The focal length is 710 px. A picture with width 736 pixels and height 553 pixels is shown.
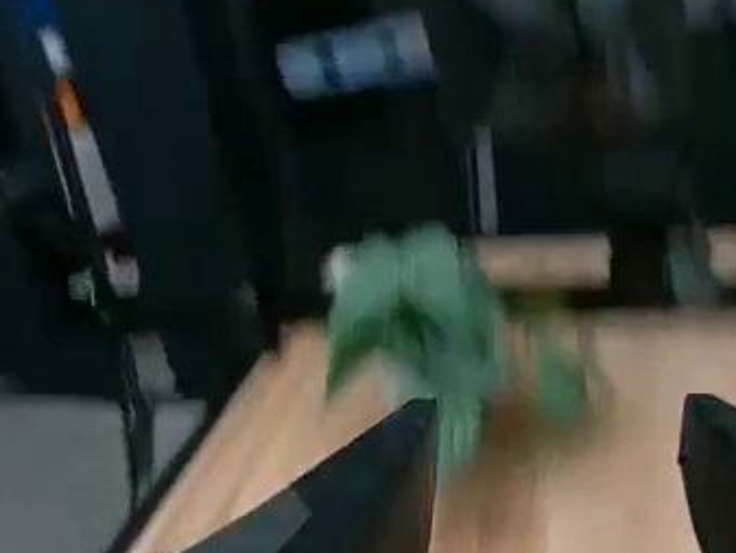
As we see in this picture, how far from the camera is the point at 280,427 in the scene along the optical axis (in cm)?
59.0

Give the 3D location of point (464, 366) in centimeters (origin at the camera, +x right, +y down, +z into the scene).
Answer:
(6.5, 6.0, 46.9)

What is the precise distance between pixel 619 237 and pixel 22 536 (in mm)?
1564

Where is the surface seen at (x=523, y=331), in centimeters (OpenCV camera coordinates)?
(11.8, 4.1, 52.5)

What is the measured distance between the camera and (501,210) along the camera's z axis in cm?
149.1

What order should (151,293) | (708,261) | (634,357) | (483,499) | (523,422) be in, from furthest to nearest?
1. (151,293)
2. (708,261)
3. (634,357)
4. (523,422)
5. (483,499)

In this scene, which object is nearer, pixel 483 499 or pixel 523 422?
pixel 483 499

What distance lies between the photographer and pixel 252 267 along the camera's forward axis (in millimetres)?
723

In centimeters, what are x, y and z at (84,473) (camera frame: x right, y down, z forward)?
(-68.7, 48.8, 186.7)

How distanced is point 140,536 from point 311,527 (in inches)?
18.97

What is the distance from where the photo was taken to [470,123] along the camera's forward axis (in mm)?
213

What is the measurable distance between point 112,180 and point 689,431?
5.732ft

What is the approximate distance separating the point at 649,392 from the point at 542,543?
7.23 inches

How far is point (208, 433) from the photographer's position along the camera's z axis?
59.9cm

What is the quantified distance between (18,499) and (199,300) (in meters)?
1.304

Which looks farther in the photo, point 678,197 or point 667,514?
point 678,197

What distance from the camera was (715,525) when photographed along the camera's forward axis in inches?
3.33

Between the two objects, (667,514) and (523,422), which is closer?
(667,514)

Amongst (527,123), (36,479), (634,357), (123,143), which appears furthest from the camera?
(36,479)

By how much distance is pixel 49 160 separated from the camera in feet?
2.556

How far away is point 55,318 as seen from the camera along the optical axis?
812mm

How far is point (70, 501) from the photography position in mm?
1776

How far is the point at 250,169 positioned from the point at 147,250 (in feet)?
3.836
